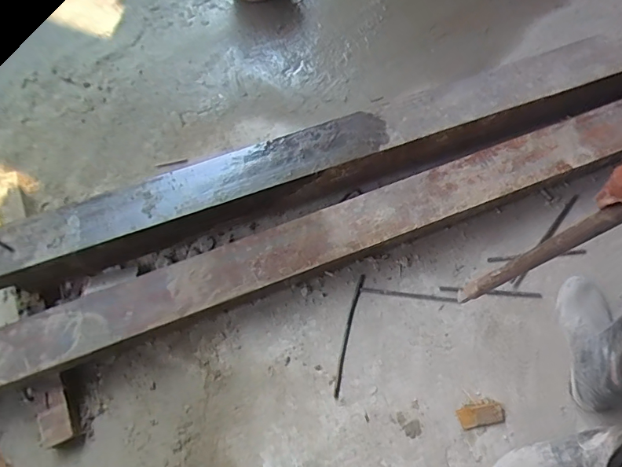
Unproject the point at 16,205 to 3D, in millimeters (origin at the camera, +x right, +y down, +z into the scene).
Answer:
(-682, -65, 1095)

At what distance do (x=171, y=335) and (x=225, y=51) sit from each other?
76.2cm

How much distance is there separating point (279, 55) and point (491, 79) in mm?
565

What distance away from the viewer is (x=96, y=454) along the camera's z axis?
0.907 meters

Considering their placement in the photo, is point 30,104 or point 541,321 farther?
point 30,104

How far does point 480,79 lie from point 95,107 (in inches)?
37.94

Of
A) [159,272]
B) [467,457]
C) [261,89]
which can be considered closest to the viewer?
[467,457]

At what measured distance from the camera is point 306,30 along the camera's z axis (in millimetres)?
1268

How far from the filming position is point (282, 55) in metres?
1.230

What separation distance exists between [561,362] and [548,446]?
0.562 ft

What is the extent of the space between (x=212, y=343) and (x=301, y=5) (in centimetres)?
97.9

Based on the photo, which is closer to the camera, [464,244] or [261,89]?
[464,244]

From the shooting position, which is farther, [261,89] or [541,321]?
[261,89]

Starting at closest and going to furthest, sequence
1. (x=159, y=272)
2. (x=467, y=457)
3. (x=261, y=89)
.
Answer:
(x=467, y=457), (x=159, y=272), (x=261, y=89)

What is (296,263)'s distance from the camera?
3.029 ft

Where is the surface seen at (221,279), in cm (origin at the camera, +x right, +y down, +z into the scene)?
(-17.8, 9.3, 92.2)

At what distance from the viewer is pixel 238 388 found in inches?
36.44

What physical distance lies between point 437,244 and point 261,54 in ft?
2.319

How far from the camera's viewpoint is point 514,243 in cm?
98.1

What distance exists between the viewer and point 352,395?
899 millimetres

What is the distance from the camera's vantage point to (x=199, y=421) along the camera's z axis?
2.989 ft

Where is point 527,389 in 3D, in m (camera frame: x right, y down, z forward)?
(0.430, 0.310, 0.858)

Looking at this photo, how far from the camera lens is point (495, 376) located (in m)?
0.875
